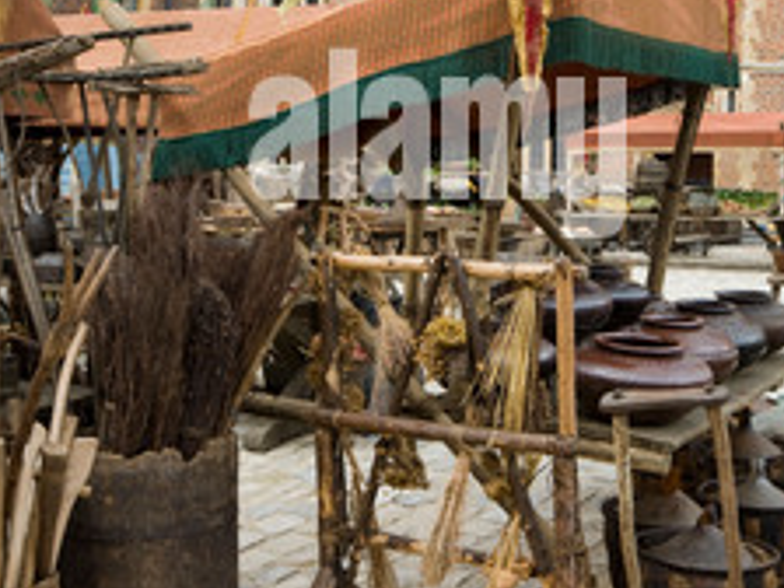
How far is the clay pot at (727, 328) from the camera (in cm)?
474.0
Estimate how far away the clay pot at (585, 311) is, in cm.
419.9
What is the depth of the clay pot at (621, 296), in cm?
460.9
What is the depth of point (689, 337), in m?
4.213
